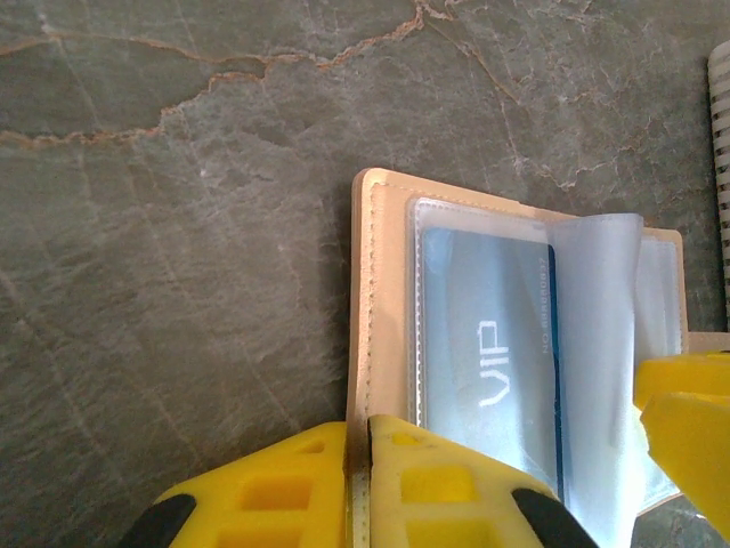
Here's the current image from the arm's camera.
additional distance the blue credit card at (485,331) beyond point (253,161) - 2 cm
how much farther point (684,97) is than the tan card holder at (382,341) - 13 cm
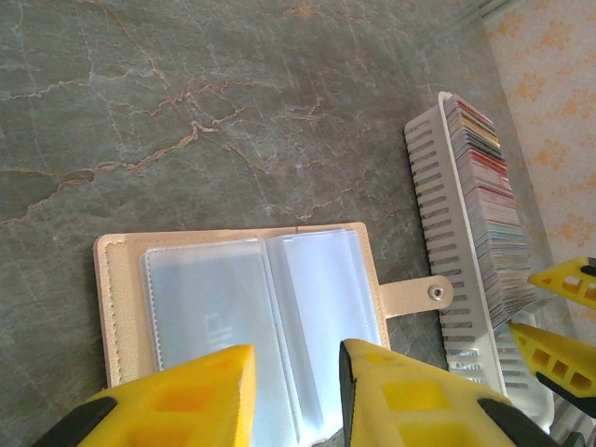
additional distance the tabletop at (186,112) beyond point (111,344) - 5 cm
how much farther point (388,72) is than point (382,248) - 8 cm
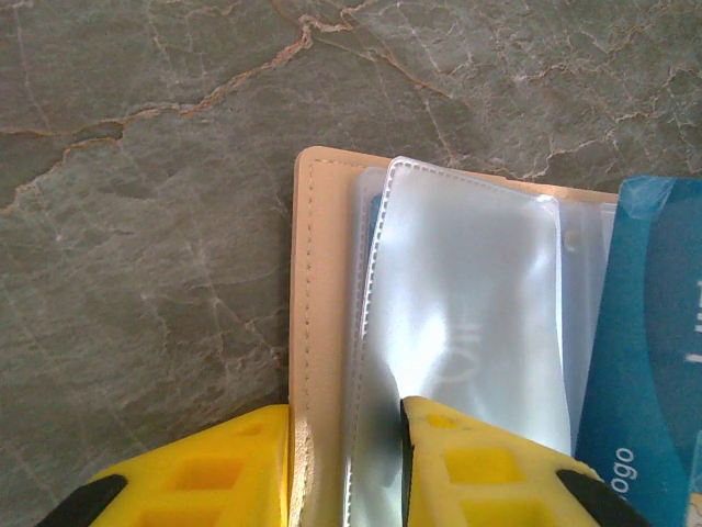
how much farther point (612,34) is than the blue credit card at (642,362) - 5 cm
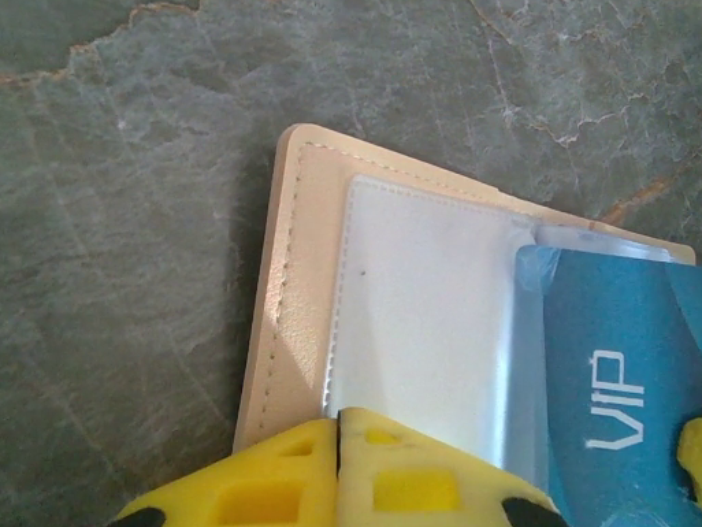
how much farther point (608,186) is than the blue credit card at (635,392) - 5 cm
